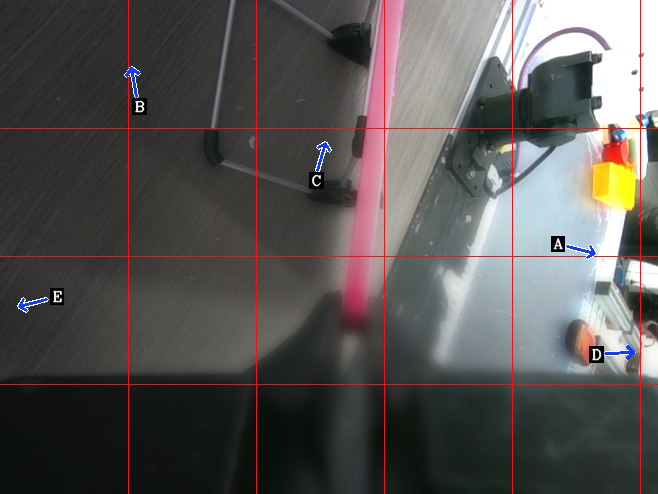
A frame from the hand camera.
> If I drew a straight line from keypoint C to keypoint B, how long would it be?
roughly 167 mm
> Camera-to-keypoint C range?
roughly 406 mm
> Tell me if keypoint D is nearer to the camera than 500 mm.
no
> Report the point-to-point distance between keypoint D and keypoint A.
roughly 280 mm
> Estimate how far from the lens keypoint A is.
roughly 823 mm
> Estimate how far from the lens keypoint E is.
roughly 262 mm
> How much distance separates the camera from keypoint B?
roughly 302 mm
